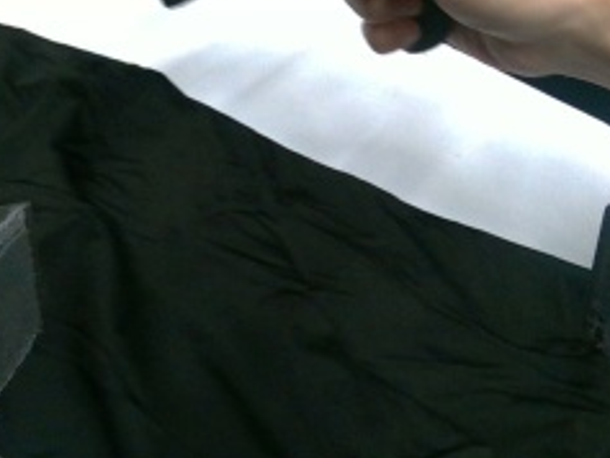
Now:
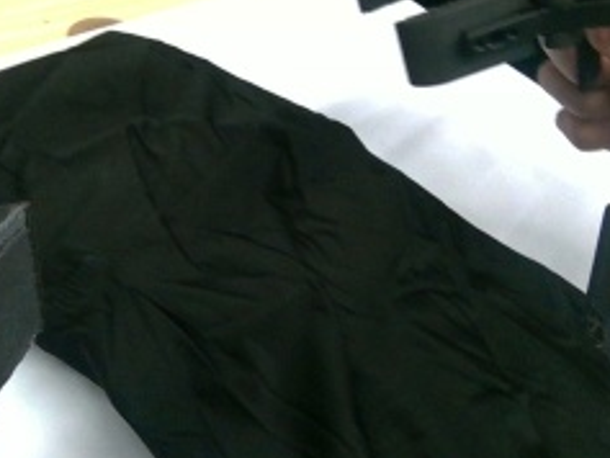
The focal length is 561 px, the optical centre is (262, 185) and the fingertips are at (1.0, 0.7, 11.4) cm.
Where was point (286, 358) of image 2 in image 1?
[58, 282]
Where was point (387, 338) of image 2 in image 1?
[178, 257]
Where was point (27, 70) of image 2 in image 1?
out of view
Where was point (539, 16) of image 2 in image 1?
out of view
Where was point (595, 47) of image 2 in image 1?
out of view
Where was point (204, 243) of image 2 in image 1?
out of view
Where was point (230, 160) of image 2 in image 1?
[27, 116]
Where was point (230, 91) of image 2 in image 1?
[32, 53]
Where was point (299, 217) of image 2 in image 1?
[102, 160]
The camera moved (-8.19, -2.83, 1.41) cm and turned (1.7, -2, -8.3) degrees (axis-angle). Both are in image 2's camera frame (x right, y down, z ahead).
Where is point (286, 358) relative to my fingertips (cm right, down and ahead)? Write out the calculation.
Match in image 1: (58, 282)
Lens distortion: small
Corrected for the turn = (58, 282) rotated by (-1.7, 2, 8.3) degrees = (66, 269)
Shift in x = 66 - 286 = -220 px
Pixels from centre = 66 - 262 = -196 px
Depth = (focal length * move right - pixels from centre * move ahead) / shift = (561 * (-8.19) - (-196) * 1.41) / (-220) = (-4594.59 - (-276.36)) / (-220) = -4318.23 / (-220) = 19.6 cm
Right of the camera = (x - centre x) * depth / focal length = (286 - 262) * 19.6 / 561 = 0.8 cm
Down from the camera = (y - centre y) * depth / focal length = (358 - 185) * 19.6 / 561 = 6.0 cm
Offset = (right, down, depth) - fingertips = (0.8, 6.0, 19.6) - (1.0, 0.7, 11.4) = (-0.2, 5.3, 8.2) cm
Would closing now pinch that exact spot? no
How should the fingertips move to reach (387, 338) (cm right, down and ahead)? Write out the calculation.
Match in image 1: (178, 257)
Lens distortion: small
Corrected for the turn = (178, 257) rotated by (-1.7, 2, 8.3) degrees = (187, 262)
Shift in x = 187 - 387 = -200 px
Pixels from centre = 187 - 262 = -75 px
Depth = (focal length * move right - pixels from centre * move ahead) / shift = (561 * (-8.19) - (-75) * 1.41) / (-200) = (-4594.59 - (-105.75)) / (-200) = -4488.84 / (-200) = 22.4 cm
Right of the camera = (x - centre x) * depth / focal length = (387 - 262) * 22.4 / 561 = 5.0 cm
Down from the camera = (y - centre y) * depth / focal length = (338 - 185) * 22.4 / 561 = 6.1 cm
Offset = (right, down, depth) - fingertips = (5.0, 6.1, 22.4) - (1.0, 0.7, 11.4) = (4.0, 5.4, 11.0) cm
Would closing now pinch that exact spot? no
